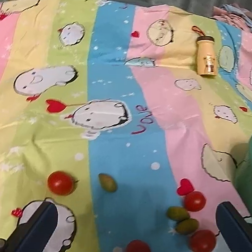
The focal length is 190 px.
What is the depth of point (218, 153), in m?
0.325
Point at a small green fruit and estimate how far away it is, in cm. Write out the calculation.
Position in the image: (108, 182)
Edges: (98, 174), (115, 191)
Size in the image = sqrt((115 - 98)^2 + (191 - 174)^2) = 24 px
Real size ≈ 3.1 cm
Depth = focal length * real size / size in the image = 190 * 3.1 / 24 = 24.5 cm
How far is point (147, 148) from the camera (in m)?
0.287
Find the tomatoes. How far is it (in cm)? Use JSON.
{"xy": [60, 183], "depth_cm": 21.4}
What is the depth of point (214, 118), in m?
0.402
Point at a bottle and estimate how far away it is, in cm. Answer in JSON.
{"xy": [206, 56], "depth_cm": 53.6}
